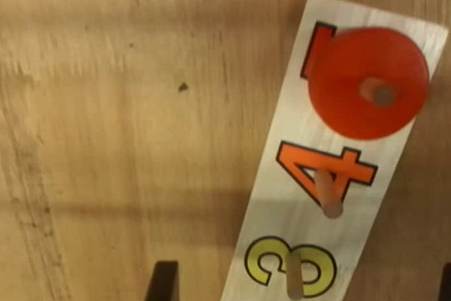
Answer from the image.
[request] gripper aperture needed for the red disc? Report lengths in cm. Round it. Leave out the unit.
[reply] 4
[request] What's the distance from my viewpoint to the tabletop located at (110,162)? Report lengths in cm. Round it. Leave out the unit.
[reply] 23
